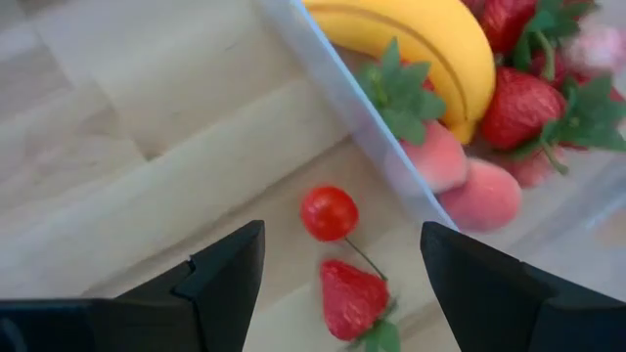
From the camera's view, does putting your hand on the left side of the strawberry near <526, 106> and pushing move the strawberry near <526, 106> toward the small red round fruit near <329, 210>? no
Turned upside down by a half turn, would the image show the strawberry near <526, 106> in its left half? yes
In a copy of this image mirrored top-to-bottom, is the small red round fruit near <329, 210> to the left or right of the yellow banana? left
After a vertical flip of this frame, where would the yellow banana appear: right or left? right
